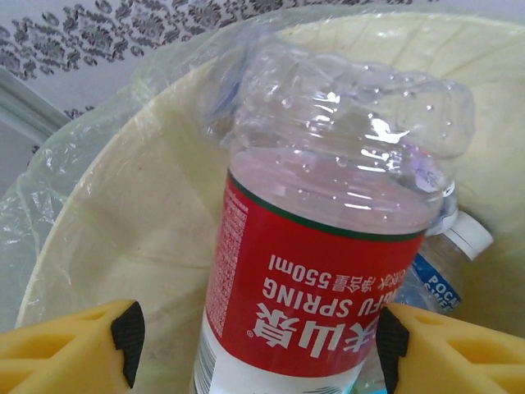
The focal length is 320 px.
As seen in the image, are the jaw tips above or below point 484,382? Above.
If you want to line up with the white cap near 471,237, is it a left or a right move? Right!
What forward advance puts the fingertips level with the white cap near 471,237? Approx. 11.4 centimetres.
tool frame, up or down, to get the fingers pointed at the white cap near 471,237 Down.
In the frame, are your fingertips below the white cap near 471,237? Yes.
